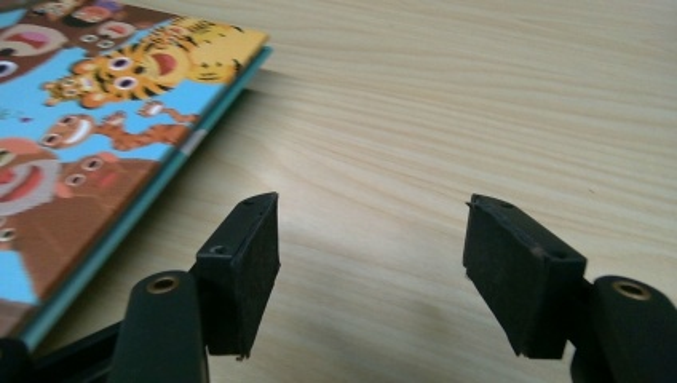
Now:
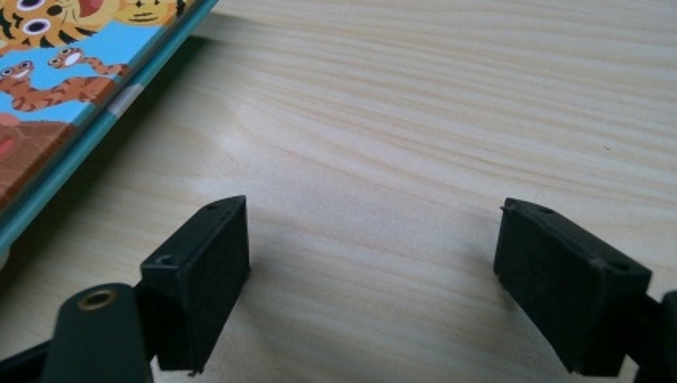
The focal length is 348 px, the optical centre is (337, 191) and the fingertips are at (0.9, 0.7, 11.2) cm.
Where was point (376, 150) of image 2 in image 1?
[394, 188]
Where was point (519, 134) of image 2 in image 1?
[516, 177]
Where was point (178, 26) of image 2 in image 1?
[234, 82]
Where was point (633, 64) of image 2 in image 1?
[612, 120]
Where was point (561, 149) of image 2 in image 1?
[552, 190]
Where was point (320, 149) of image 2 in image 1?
[347, 185]
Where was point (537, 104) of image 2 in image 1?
[531, 152]
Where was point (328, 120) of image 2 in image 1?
[353, 161]
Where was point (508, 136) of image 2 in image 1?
[506, 178]
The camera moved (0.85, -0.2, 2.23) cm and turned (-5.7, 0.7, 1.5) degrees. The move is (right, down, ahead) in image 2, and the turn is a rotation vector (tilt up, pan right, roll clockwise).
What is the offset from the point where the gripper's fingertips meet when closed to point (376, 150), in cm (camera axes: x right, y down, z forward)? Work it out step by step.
Same point in image 1: (394, 188)
Lens distortion: small, but the point shifts too little to triangulate reliably
Estimated depth ≈ 12.5 cm
Right of the camera = (x - centre x) * depth / focal length = (376 - 337) * 12.5 / 348 = 1.4 cm
Down from the camera = (y - centre y) * depth / focal length = (150 - 191) * 12.5 / 348 = -1.5 cm
From the fingertips = (right, down, depth) - fingertips = (1.4, -1.5, 12.5) - (0.9, 0.7, 11.2) = (0.5, -2.2, 1.3) cm
Between the fingers? no
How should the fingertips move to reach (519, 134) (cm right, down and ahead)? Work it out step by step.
Same point in image 1: (516, 177)
Lens distortion: small
With the camera's turn undone = (516, 177) rotated by (5.7, -0.7, -1.5) degrees = (511, 138)
Disparity in x = 511 - 519 = -8 px, too small to triangulate
Estimated depth ≈ 12.9 cm
Right of the camera = (x - centre x) * depth / focal length = (519 - 337) * 12.9 / 348 = 6.7 cm
Down from the camera = (y - centre y) * depth / focal length = (134 - 191) * 12.9 / 348 = -2.1 cm
From the fingertips = (right, down, depth) - fingertips = (6.7, -2.1, 12.9) - (0.9, 0.7, 11.2) = (5.8, -2.8, 1.7) cm
Between the fingers? no
